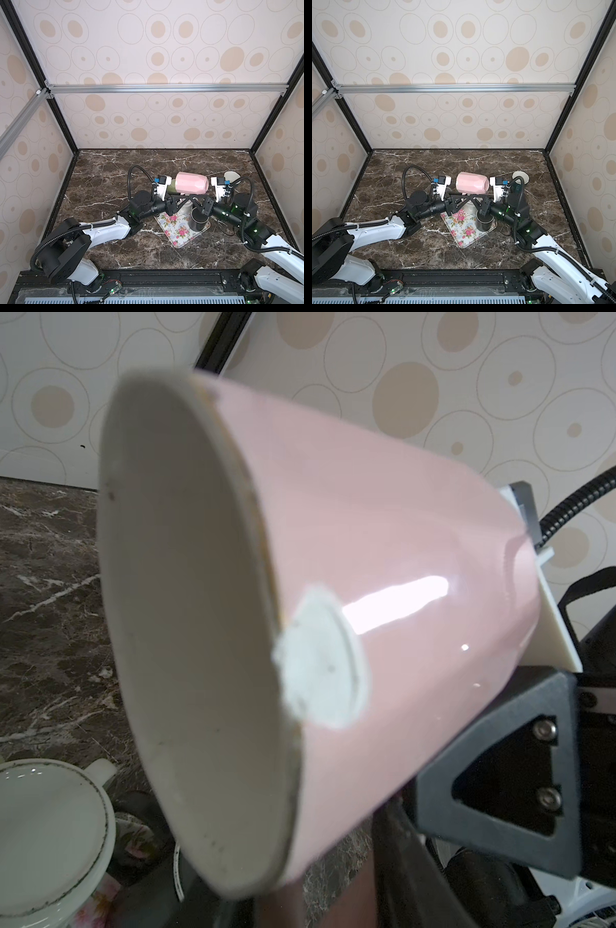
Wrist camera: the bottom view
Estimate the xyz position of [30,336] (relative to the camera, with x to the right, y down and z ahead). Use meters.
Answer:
(-0.340, -0.326, 0.430)

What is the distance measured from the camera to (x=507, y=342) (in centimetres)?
50.2

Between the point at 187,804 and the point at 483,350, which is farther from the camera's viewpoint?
the point at 483,350

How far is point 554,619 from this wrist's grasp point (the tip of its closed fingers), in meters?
0.125

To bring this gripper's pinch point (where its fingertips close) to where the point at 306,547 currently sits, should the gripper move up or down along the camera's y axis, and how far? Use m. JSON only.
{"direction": "up", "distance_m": 0.059}

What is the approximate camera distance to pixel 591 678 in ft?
0.434

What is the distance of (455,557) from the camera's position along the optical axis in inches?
2.50

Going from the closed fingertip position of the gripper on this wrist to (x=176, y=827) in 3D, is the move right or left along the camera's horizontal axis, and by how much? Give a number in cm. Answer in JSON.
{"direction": "left", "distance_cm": 2.8}

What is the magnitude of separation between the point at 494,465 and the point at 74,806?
0.635 meters

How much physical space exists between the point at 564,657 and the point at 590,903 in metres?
0.304

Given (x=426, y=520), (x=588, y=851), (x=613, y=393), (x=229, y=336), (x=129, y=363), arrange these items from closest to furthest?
(x=426, y=520) < (x=588, y=851) < (x=613, y=393) < (x=129, y=363) < (x=229, y=336)

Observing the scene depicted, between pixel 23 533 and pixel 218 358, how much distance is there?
1.419 feet

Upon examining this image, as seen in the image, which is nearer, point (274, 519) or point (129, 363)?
point (274, 519)

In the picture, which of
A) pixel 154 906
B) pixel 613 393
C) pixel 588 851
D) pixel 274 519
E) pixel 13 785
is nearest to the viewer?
pixel 274 519

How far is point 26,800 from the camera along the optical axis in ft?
0.596

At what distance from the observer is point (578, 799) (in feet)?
0.393

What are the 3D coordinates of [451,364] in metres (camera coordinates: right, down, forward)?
(0.222, -0.370, 0.530)

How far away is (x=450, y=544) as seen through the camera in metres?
0.063

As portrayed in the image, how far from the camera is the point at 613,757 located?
119 millimetres

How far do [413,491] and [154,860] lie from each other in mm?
90

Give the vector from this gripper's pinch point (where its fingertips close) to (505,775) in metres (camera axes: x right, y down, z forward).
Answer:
(0.072, 0.002, 0.031)

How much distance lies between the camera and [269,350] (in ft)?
2.005

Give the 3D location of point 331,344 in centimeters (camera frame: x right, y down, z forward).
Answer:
(4.0, -43.3, 57.8)

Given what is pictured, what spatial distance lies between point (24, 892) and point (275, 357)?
715 millimetres

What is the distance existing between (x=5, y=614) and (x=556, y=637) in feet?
1.465

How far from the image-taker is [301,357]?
0.597m
